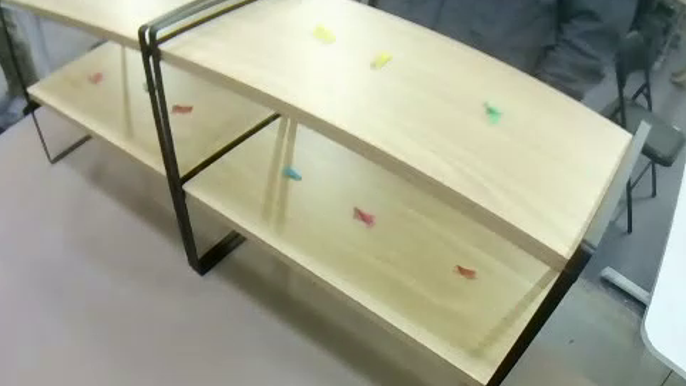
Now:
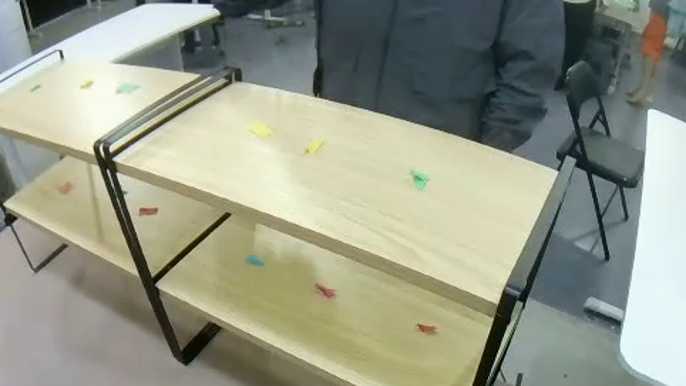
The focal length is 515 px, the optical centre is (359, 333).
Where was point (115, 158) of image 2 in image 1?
[161, 46]
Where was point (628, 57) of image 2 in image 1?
[678, 38]
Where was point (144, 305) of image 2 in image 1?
[165, 207]
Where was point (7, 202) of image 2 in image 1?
[32, 88]
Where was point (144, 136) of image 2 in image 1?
[194, 26]
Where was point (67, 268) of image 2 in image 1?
[85, 163]
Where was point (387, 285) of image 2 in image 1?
[430, 220]
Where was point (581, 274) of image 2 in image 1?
[602, 242]
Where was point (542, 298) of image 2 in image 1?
hidden
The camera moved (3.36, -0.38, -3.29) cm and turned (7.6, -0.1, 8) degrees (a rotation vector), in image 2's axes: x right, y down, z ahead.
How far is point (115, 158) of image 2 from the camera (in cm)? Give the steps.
Match in image 1: (161, 46)
Lens distortion: too large to triangulate
Depth ~ 45.4 cm
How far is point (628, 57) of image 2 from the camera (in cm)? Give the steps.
Match in image 1: (678, 38)
Lens distortion: too large to triangulate
Depth ~ 370.4 cm
